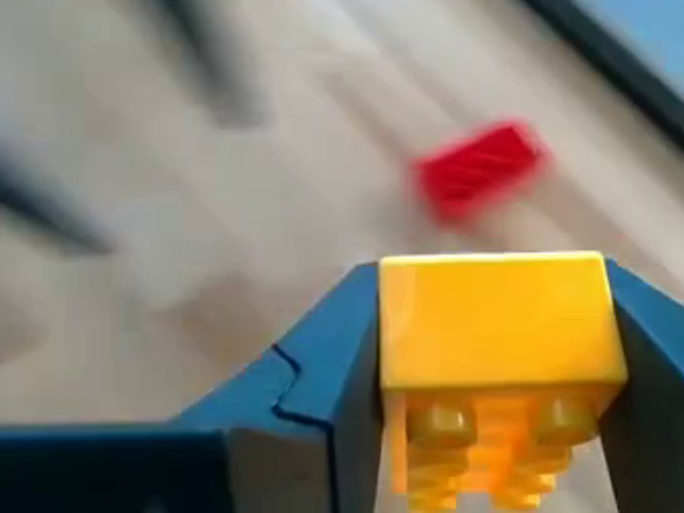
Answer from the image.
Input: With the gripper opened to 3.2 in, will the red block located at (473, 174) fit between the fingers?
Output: Yes.
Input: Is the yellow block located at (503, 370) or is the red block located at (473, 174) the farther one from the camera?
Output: The red block.
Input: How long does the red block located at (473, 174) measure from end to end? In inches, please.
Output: 2.6 in.
